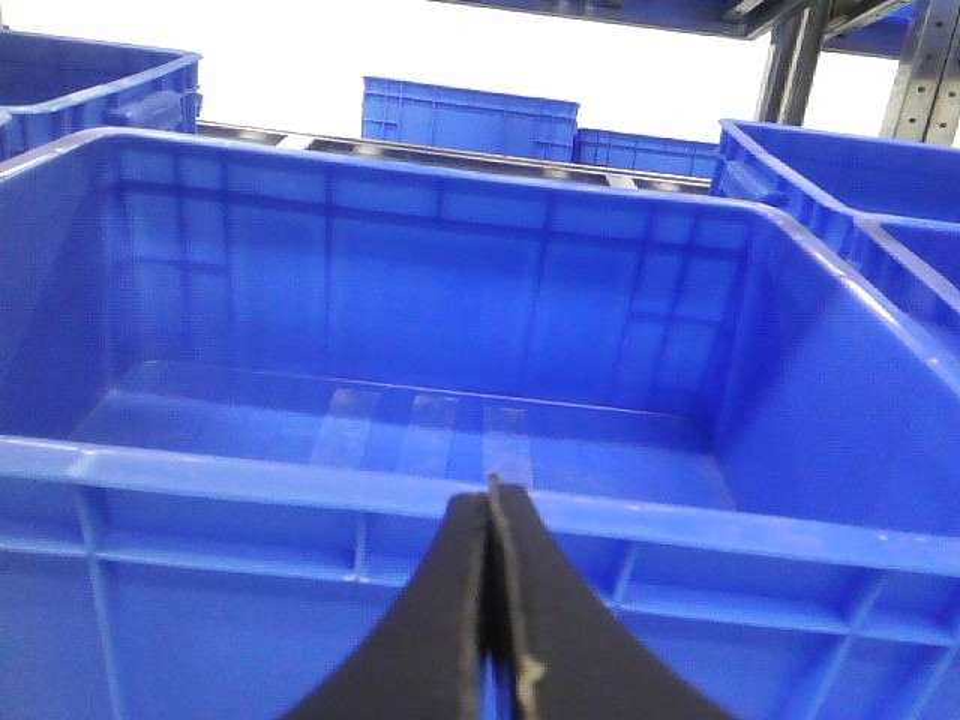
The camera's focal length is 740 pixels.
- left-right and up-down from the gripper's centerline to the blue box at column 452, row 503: left 0.6 centimetres and up 1.2 centimetres
